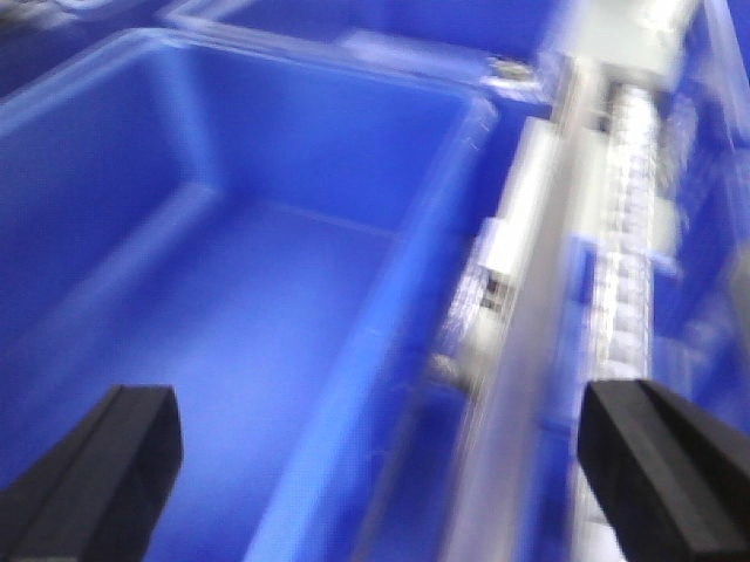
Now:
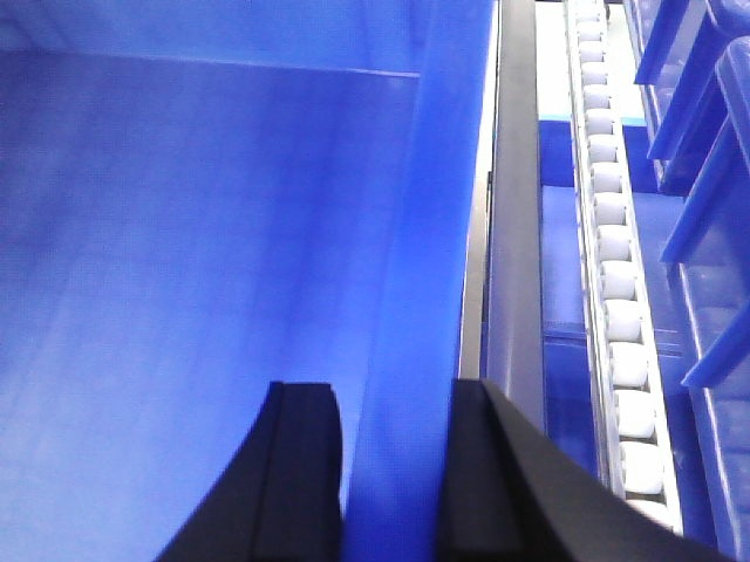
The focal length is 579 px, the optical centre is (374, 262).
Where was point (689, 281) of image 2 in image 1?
[670, 351]
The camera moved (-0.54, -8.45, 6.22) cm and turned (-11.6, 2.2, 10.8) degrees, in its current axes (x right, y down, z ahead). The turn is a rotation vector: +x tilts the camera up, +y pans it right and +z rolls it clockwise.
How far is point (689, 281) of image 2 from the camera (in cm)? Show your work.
Match in image 1: (670, 351)
Lens distortion: small
Corrected for the turn = (670, 351) rotated by (11.6, -2.2, -10.8) degrees = (643, 179)
Disparity in y = 179 - 281 = -102 px
Pixels from centre = 179 - 262 = -83 px
Depth = (focal length · move down - pixels from centre · move ahead) / disparity = (579 · (-8.45) - (-83) · 6.22) / (-102) = (-4892.55 - (-516.26)) / (-102) = -4376.29 / (-102) = 42.9 cm
